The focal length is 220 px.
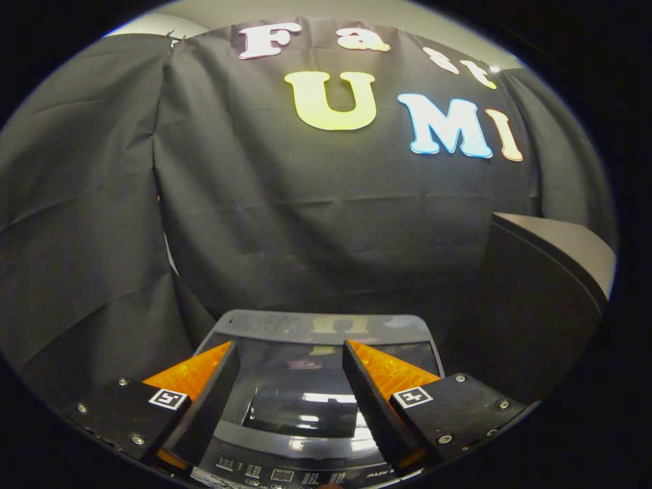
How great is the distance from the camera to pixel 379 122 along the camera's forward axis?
0.656m

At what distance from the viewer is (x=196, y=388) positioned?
72 millimetres

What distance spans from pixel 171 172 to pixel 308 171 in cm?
44.6

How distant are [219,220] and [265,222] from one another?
0.153 metres

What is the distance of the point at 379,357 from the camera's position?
12.0cm

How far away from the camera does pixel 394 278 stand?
80.1cm

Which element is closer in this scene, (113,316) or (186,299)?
(113,316)

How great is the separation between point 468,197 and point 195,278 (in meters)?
1.066

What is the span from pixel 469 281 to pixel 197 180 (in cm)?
112.3

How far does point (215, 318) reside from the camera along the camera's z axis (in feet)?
2.452

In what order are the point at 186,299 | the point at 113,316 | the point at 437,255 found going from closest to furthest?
the point at 113,316 → the point at 186,299 → the point at 437,255

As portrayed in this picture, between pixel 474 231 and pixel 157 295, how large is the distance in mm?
1163

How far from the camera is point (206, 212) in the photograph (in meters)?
0.625

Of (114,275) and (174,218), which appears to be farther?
(174,218)

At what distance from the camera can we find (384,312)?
2.769ft

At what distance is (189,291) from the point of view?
2.199 ft

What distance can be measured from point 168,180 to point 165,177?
1.9 cm

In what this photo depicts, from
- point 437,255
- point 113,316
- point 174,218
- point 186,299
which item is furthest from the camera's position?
point 437,255

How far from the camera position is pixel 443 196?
719 millimetres

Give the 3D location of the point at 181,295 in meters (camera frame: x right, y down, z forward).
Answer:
(-0.499, 0.202, 0.641)

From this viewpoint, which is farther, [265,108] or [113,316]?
[265,108]

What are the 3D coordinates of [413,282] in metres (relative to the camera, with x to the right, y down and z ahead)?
(0.342, 0.162, 0.808)

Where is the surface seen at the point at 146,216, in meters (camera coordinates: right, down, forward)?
(-0.532, -0.106, 0.504)
